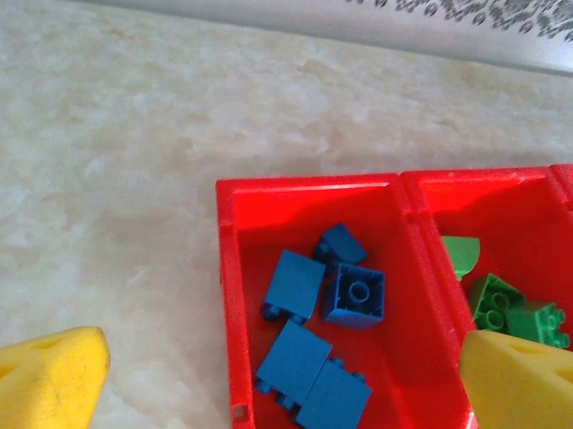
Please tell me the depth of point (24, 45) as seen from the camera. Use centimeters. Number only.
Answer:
34.3
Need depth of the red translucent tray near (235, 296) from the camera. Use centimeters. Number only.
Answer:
17.8
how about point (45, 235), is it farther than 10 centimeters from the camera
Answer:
yep
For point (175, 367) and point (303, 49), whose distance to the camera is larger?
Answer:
point (303, 49)
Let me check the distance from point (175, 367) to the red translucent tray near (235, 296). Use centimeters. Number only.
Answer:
9.0
